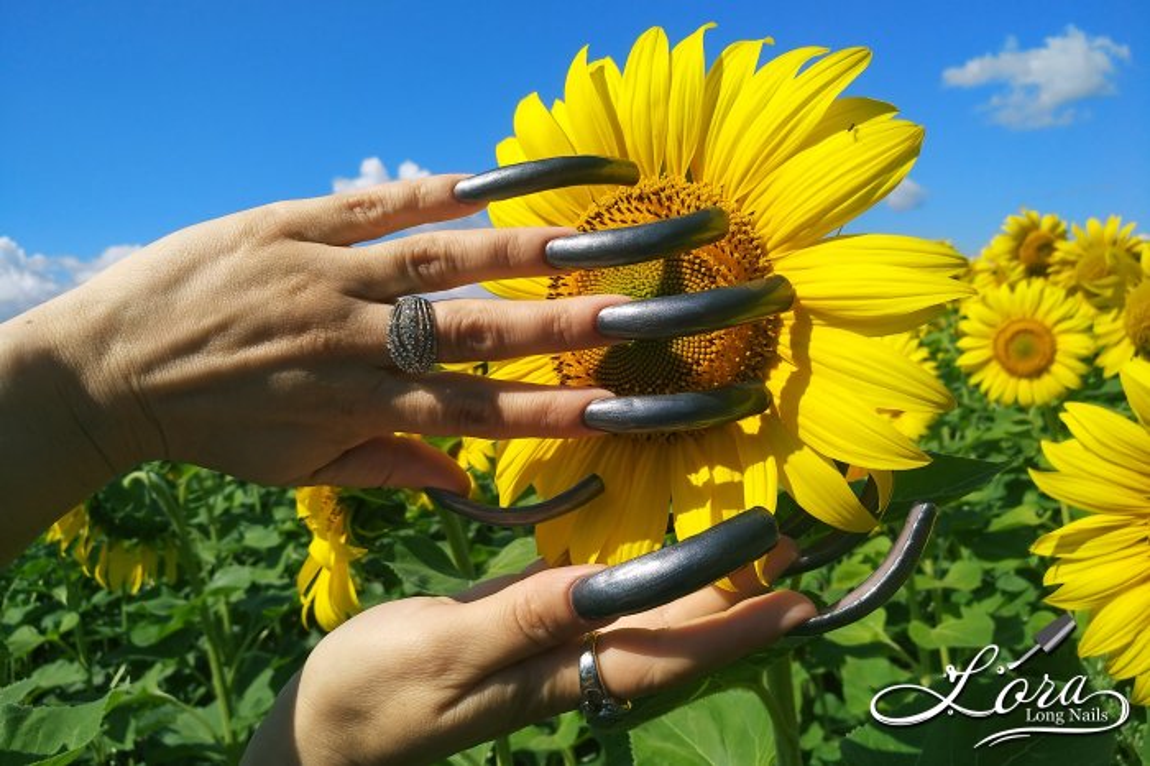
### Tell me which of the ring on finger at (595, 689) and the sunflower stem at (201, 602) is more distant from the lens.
The sunflower stem is the more distant one.

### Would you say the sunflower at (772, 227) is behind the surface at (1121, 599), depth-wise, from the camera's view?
no

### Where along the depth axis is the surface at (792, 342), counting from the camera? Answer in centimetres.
Around 47 cm.

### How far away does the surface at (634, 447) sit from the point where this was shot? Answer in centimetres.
About 50 cm from the camera.

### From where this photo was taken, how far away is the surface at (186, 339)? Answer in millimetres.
509 mm.

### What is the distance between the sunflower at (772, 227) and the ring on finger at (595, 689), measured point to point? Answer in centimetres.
It comes to 16 cm.

